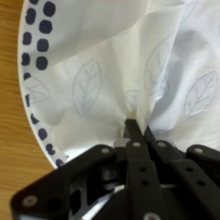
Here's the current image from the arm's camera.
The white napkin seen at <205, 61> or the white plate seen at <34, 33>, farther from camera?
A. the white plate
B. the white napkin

B

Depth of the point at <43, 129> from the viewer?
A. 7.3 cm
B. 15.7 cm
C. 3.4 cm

B

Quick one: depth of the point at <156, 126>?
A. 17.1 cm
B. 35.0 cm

A

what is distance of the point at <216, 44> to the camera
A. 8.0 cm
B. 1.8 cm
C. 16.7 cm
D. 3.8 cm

C

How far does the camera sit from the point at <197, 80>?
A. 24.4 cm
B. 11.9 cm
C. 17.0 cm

C

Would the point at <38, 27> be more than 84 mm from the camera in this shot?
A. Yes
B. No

A

